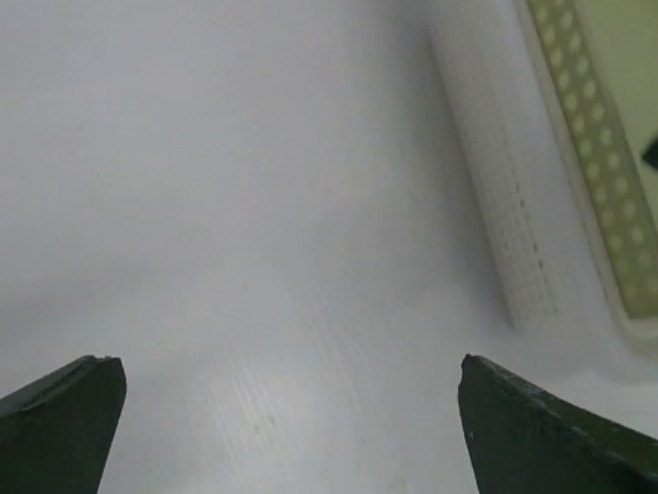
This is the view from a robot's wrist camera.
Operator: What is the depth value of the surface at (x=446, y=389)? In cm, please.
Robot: 42.0 cm
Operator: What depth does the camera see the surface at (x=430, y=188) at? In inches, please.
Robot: 17.9 in
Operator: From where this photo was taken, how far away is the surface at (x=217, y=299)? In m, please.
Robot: 0.377 m
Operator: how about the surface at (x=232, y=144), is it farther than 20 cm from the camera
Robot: yes
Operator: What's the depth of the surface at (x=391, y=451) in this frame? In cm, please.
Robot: 39.3 cm
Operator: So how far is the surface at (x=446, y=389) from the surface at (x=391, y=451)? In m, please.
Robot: 0.061 m
